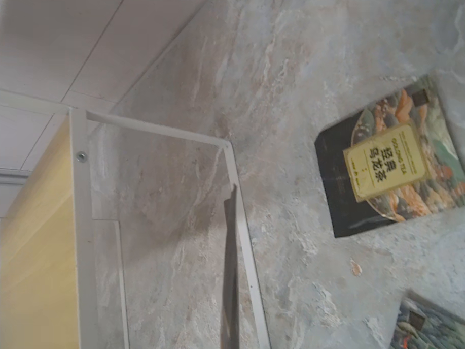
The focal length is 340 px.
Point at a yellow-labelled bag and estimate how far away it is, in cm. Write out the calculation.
Location: (395, 161)
Endpoints: (320, 172), (452, 139)
Apparent size = √((452 − 320)² + (172 − 139)²) = 136 px
Real size ≈ 9.1 cm
Distance from the camera = focal length × real size ÷ apparent size = 340 × 9.1 ÷ 136 = 22.8 cm
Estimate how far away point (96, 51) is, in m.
0.501
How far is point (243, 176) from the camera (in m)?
0.349
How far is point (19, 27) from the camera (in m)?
0.439
